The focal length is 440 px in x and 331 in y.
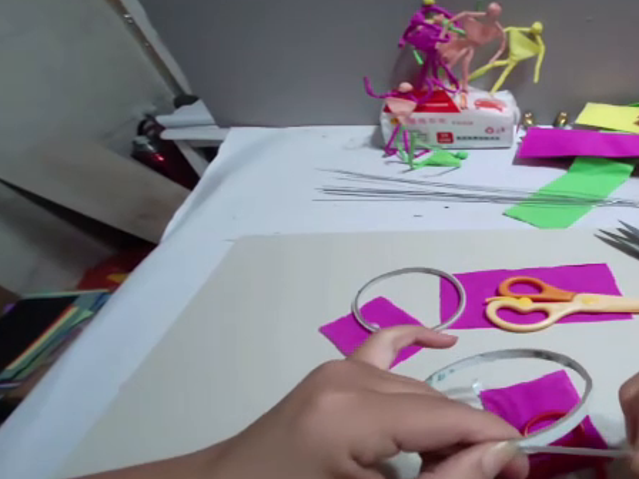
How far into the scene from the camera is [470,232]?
0.388 metres

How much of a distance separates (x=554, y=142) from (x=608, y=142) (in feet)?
0.200

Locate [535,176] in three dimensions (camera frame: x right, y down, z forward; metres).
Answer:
(0.231, -0.094, 0.450)

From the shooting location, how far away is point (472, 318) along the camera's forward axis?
0.301 meters

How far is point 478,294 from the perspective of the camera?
1.038 feet

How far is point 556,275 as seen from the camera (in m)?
0.309

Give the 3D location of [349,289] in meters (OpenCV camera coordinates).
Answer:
(0.024, 0.052, 0.359)

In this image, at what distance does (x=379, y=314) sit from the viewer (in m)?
0.331

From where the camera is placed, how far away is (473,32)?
44.6 cm

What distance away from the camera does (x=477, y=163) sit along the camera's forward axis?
499mm

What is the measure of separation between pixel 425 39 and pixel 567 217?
0.947ft

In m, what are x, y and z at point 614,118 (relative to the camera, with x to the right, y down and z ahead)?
(0.343, -0.199, 0.457)

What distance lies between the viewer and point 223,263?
16.96 inches

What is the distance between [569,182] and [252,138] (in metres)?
0.440

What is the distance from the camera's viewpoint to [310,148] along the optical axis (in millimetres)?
617
